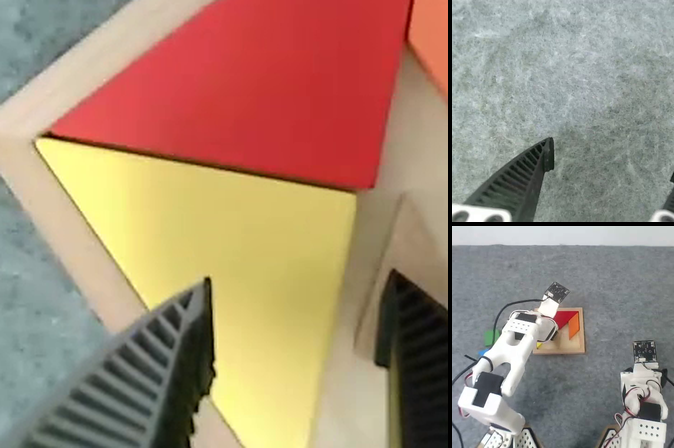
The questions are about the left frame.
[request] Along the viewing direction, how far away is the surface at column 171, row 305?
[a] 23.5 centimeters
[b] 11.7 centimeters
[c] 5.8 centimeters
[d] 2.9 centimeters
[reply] [b] 11.7 centimeters
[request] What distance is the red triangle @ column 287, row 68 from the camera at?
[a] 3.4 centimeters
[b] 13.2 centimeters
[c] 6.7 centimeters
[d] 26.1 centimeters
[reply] [b] 13.2 centimeters
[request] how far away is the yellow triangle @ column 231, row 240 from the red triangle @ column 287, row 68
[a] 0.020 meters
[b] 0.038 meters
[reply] [b] 0.038 meters
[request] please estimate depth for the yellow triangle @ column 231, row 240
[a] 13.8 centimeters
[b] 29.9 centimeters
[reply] [a] 13.8 centimeters
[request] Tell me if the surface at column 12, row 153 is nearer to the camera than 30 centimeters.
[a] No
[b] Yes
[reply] [b] Yes
